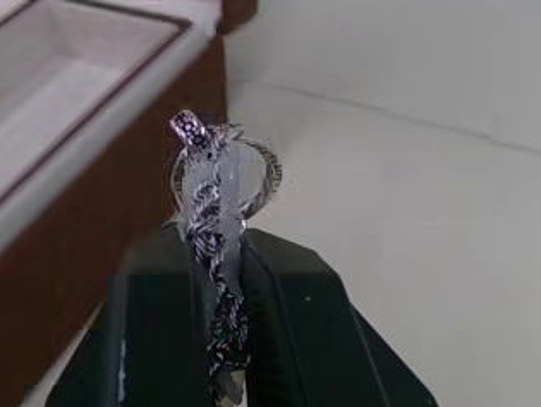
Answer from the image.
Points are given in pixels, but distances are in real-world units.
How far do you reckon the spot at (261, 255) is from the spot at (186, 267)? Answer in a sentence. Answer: That's roughly 1.0 centimetres.
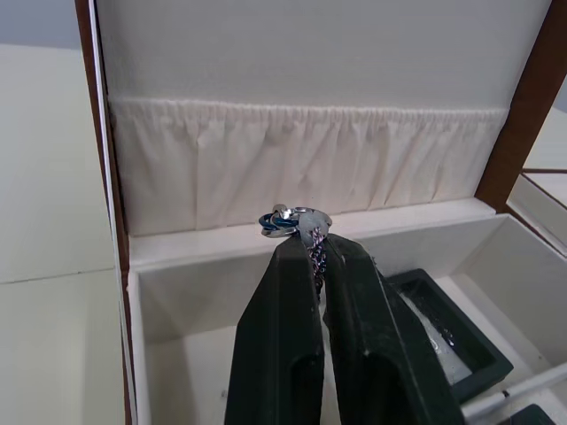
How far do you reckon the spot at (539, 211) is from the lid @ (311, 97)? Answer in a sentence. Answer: That's roughly 28.7 centimetres.
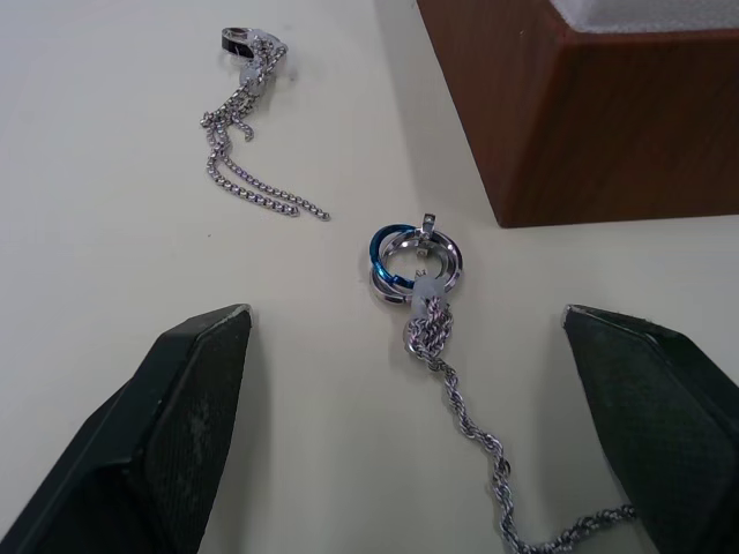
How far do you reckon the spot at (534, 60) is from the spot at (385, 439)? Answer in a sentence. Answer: That's roughly 8.3 centimetres.
